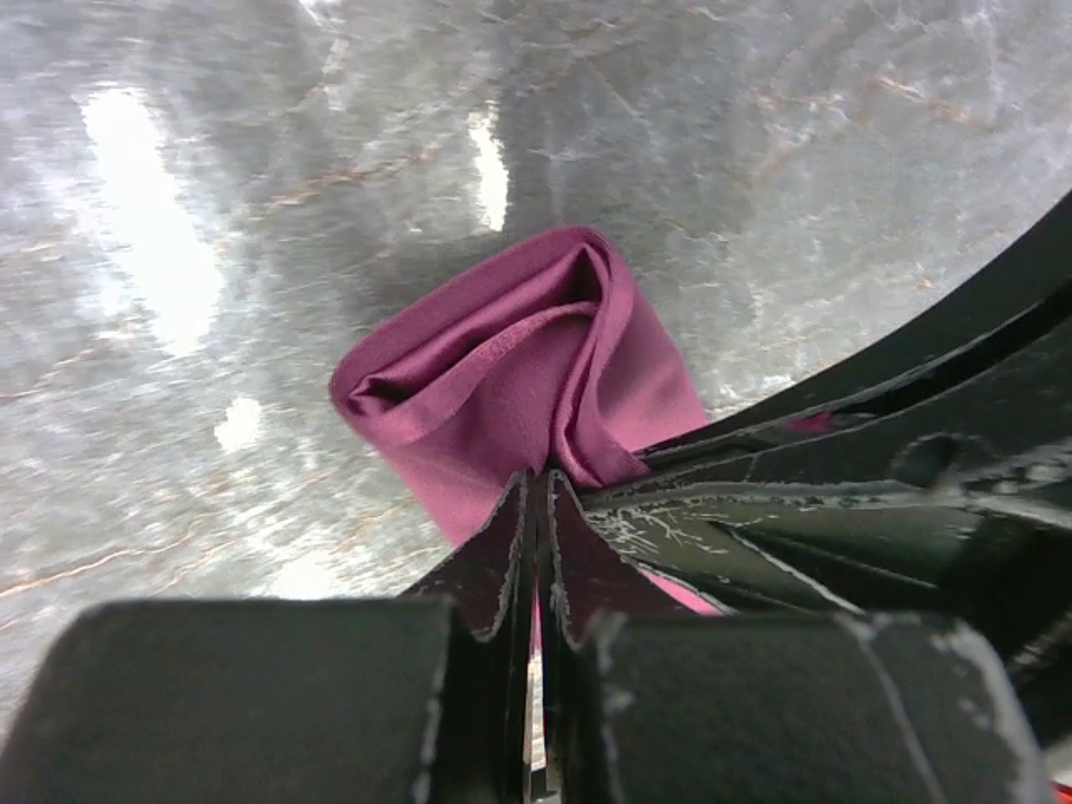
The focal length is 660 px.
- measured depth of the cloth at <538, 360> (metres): 0.15
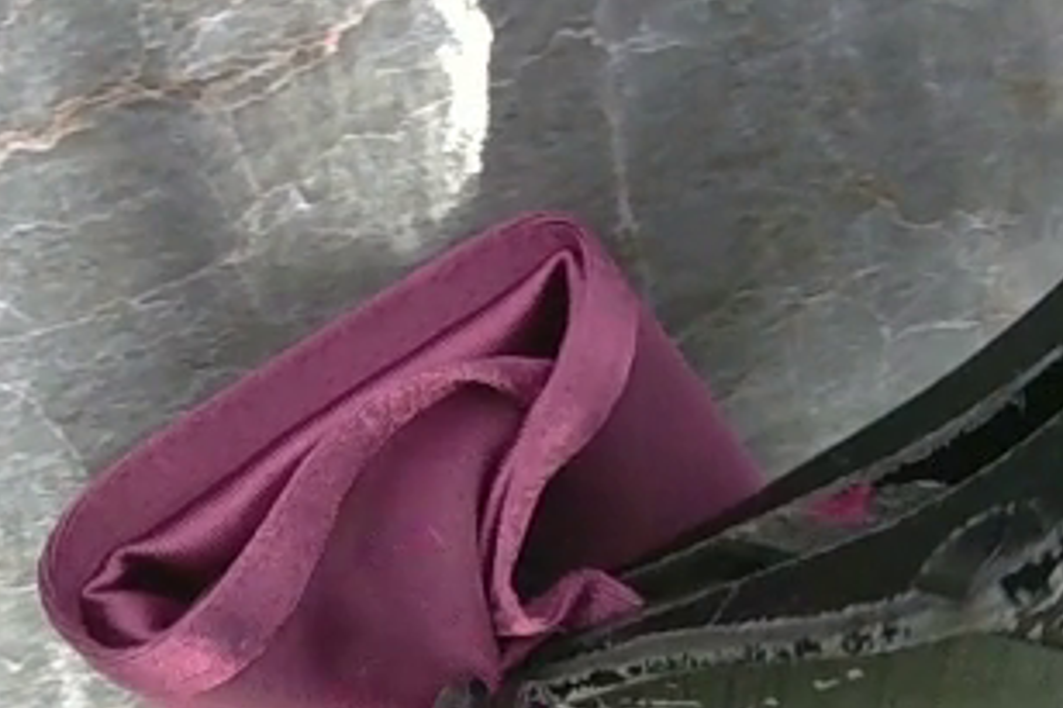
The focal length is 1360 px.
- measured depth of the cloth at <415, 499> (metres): 0.14
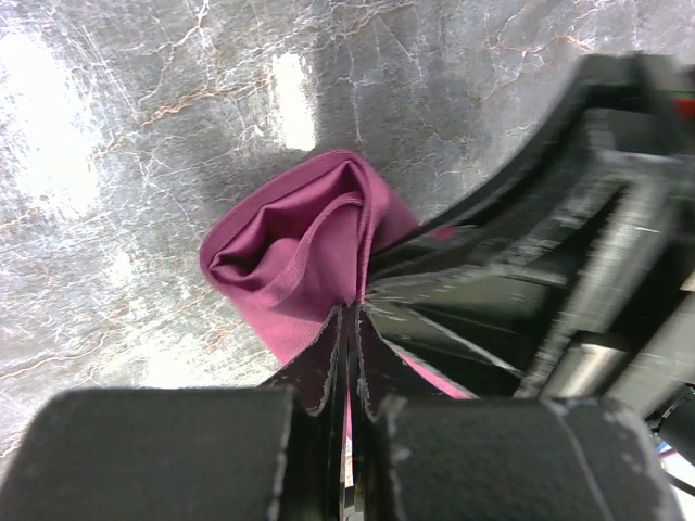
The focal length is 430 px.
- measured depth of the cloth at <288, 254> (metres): 0.14
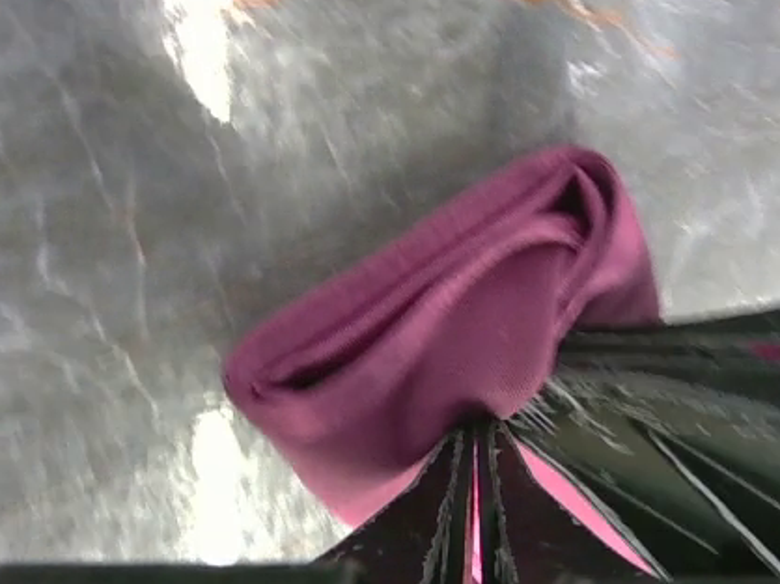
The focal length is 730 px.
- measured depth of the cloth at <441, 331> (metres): 0.13
